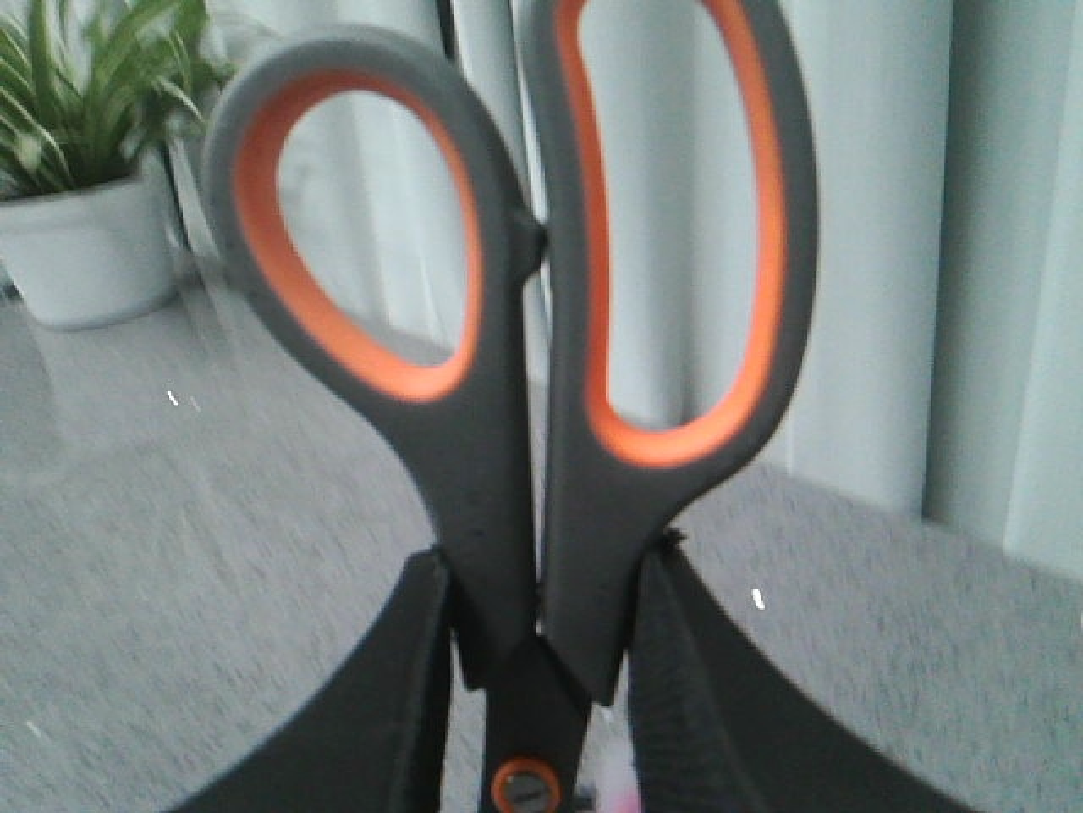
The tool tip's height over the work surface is 0.182 meters.
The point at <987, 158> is 0.173 meters above the work surface.
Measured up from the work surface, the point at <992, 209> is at 0.152 meters.
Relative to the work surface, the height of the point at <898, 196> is 0.160 meters.
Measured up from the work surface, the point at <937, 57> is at 0.217 meters.
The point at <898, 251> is 0.134 meters above the work surface.
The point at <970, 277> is 0.119 meters above the work surface.
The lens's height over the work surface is 0.262 meters.
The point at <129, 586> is 0.000 meters above the work surface.
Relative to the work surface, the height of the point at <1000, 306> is 0.110 meters.
